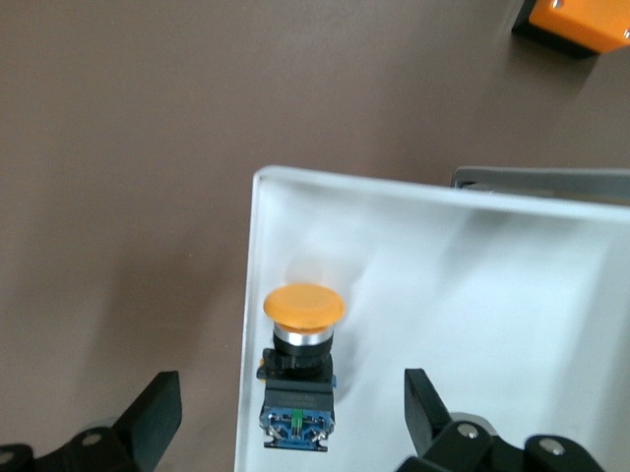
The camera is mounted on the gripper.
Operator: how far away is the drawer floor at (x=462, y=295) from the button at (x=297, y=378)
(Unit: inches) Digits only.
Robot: 3.7
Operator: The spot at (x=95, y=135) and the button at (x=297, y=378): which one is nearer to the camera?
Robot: button at (x=297, y=378)
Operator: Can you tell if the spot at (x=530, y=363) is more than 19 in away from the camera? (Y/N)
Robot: N.
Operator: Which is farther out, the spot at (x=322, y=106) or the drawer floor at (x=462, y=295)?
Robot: spot at (x=322, y=106)
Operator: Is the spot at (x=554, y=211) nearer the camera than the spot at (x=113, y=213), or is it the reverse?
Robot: spot at (x=554, y=211)
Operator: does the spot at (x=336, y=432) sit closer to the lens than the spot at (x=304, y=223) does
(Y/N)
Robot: N.
